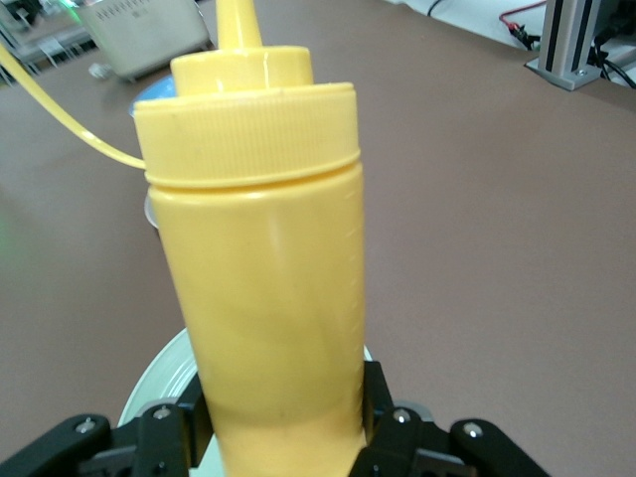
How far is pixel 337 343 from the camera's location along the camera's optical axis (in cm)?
9.9

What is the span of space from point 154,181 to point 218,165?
18mm

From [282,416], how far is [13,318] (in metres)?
0.49

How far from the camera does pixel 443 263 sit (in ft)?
1.10

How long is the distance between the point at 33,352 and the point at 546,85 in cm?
66.0

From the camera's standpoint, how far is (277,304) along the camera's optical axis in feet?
0.29

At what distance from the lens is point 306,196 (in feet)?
0.26

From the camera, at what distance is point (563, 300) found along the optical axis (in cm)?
28.6

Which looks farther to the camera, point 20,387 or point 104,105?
point 104,105

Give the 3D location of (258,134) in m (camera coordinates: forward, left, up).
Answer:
(0.074, 0.012, 0.020)

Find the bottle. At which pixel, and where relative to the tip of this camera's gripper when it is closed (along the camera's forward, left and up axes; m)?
[262,287], offset (-0.078, 0.002, 0.049)

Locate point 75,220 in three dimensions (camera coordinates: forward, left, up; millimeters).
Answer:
(557, 359, 29)

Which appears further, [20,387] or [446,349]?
[20,387]

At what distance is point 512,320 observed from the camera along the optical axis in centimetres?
28.6

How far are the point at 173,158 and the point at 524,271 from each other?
307 millimetres

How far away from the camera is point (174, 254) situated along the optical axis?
0.09 meters

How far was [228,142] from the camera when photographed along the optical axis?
7.4cm

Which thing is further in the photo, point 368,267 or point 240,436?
point 368,267
